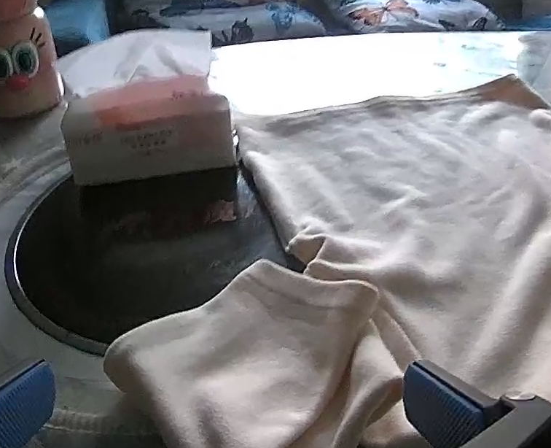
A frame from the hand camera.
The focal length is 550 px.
Q1. I need to know: is the spot at pixel 446,135 nearer the camera than the spot at pixel 382,300 is?
A1. No.

Q2. So how far away from us is the spot at pixel 187,369 in this picture (metres)?
A2. About 0.217 m.

Q3. Is the spot at pixel 137,117 further back in the scene than the spot at pixel 270,79?
A3. No.

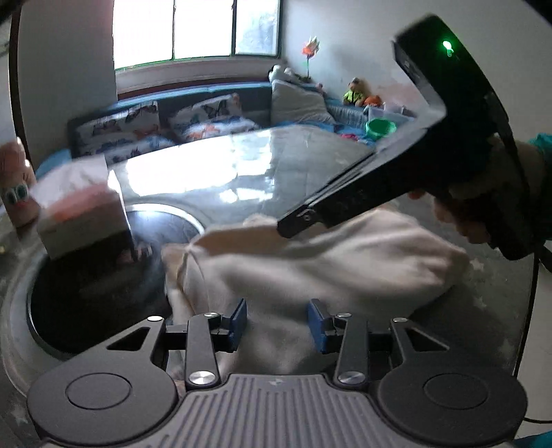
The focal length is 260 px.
Q4. I need to know: is the spot at pixel 492,314 nearer the camera than the spot at pixel 249,349 is?
A4. No.

Q5. So how far away from us is the spot at pixel 232,65 in this picture (metres)?
A5. About 2.302 m.

Q6. Is the spot at pixel 347,54 further back in the scene than the spot at pixel 219,342?
A6. Yes.

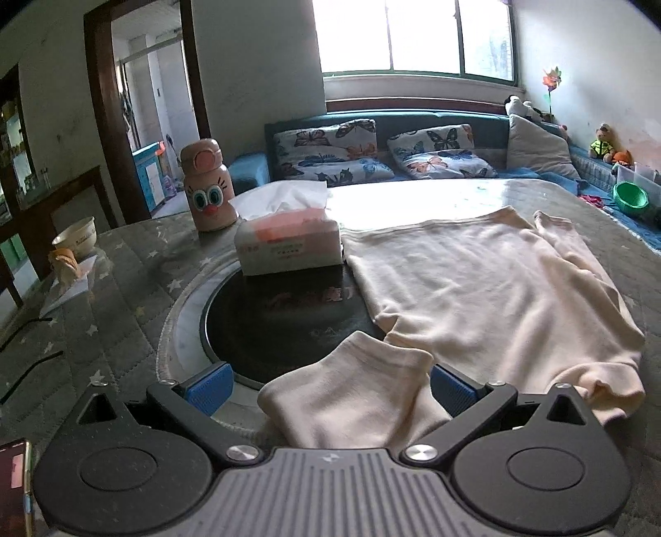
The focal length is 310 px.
Q7. I need to know: is the spot at pixel 511,129 nearer the camera than the spot at pixel 374,86 is?
A7. Yes.

Q8. So how far away from us is the spot at pixel 107,251 in this picture (metres)?
A8. About 0.495 m.

Q9. Is the spot at pixel 540,321 further back in the scene than the spot at pixel 395,146?
A9. No.

